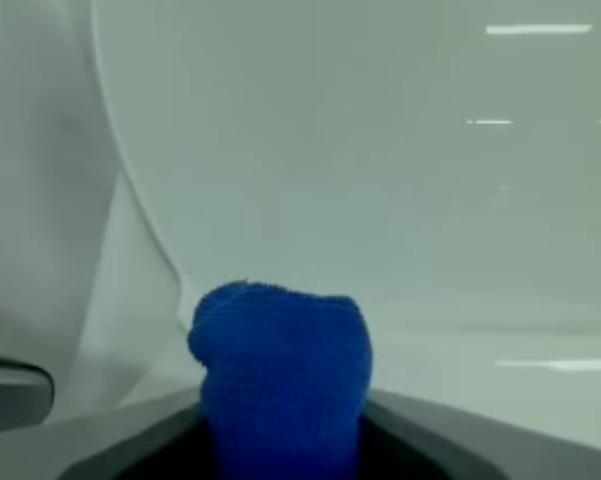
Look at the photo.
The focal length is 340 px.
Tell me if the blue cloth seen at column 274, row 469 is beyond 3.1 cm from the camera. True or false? True
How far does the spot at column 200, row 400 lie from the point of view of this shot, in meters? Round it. 0.09 m
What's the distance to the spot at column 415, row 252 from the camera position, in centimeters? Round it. 16 cm
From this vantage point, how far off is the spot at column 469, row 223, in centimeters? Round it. 14 cm
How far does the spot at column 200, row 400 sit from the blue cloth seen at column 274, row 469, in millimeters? 29 mm
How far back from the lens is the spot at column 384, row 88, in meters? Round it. 0.13 m
